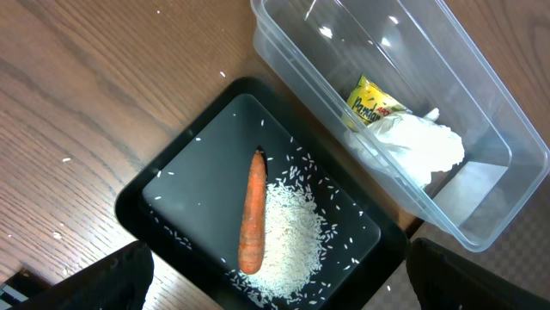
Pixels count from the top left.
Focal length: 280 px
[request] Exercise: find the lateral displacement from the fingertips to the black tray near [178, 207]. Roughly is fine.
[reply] About 10 cm left, I think.
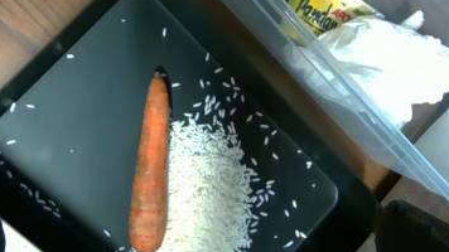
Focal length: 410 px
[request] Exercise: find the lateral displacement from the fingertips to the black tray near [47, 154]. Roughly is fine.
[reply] About 10 cm left, I think.
